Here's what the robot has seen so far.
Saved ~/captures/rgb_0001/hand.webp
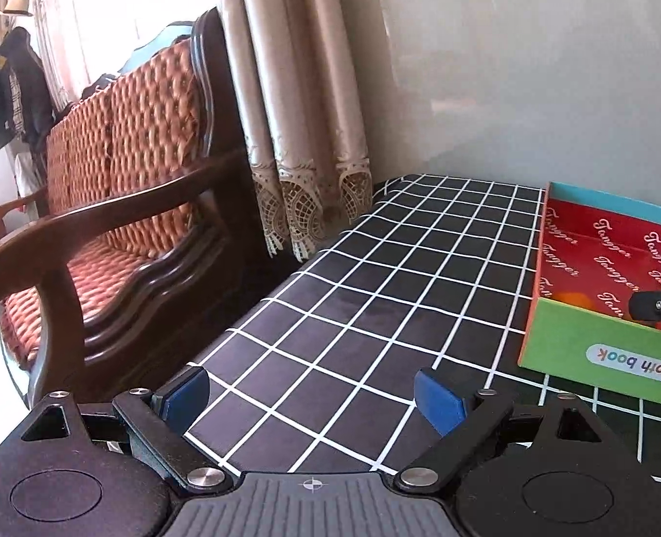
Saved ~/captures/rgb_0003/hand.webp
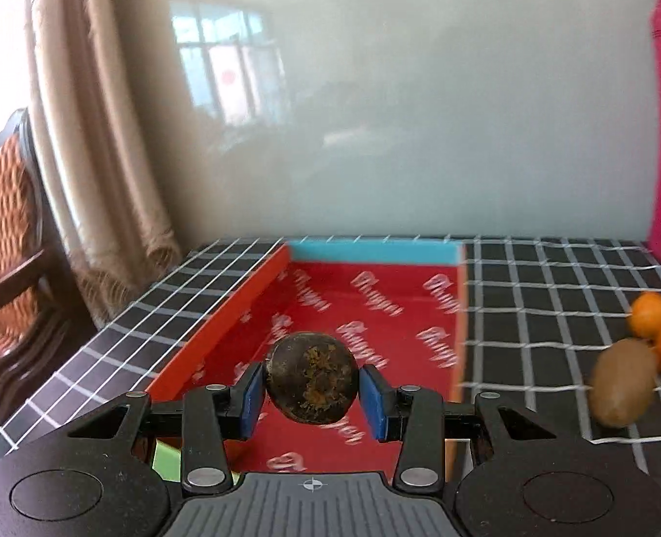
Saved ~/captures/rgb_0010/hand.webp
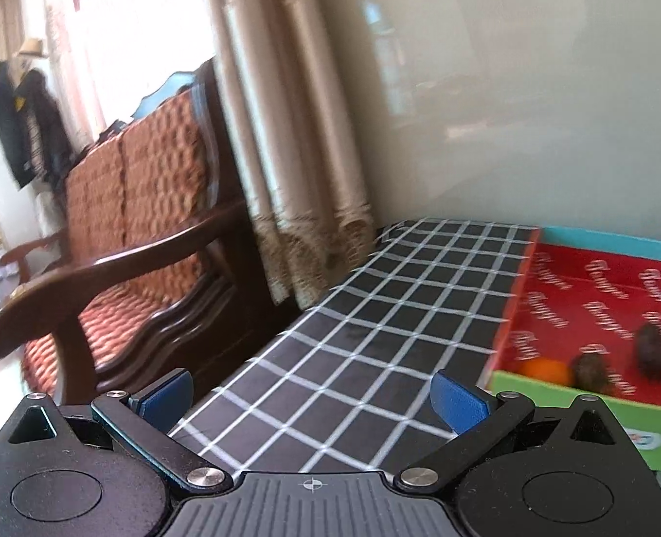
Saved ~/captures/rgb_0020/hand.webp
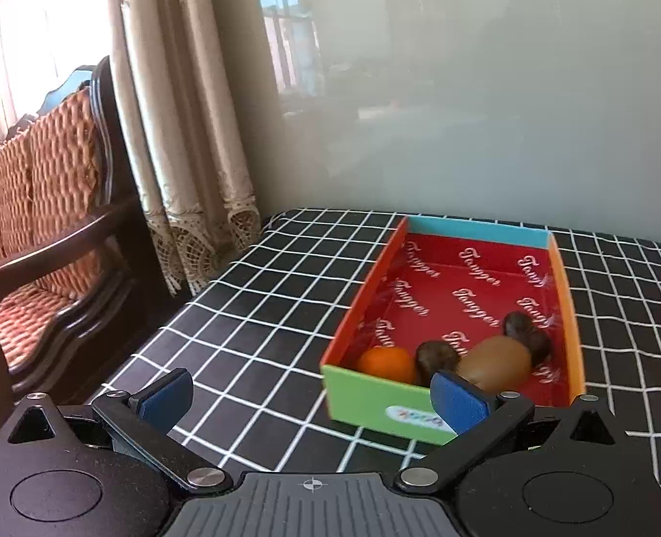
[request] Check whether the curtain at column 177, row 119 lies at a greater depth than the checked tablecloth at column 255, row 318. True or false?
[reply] True.
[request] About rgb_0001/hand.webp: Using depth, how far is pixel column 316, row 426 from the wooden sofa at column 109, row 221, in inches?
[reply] Straight line: 17.7 inches.
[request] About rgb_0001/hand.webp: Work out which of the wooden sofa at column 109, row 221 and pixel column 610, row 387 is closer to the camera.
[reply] That would be pixel column 610, row 387.
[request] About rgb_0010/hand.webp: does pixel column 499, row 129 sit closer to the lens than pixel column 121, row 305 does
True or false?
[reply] True.
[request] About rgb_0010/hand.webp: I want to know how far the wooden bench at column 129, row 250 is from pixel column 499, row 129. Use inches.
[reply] Just about 24.0 inches.
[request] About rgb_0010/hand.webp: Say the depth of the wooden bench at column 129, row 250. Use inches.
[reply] It's roughly 20.7 inches from the lens.
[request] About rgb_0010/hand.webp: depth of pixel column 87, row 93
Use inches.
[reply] It's about 52.8 inches away.
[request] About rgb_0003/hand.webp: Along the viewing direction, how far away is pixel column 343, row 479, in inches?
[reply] 2.3 inches or so.
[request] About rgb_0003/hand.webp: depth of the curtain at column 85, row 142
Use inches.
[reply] Estimated at 18.8 inches.
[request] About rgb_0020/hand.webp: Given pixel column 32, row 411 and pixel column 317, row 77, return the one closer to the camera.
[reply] That's pixel column 32, row 411.
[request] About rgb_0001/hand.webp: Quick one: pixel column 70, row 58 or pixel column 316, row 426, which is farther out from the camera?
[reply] I think pixel column 70, row 58.
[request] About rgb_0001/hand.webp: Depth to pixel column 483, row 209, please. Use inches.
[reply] Around 17.1 inches.
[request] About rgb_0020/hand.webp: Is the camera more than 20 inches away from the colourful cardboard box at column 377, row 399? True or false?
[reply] False.
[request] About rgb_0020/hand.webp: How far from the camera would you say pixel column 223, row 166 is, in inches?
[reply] Its depth is about 23.7 inches.
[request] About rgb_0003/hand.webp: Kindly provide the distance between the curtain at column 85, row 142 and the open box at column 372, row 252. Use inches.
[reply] Roughly 19.9 inches in a straight line.
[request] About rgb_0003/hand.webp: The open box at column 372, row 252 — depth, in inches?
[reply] 13.0 inches or so.
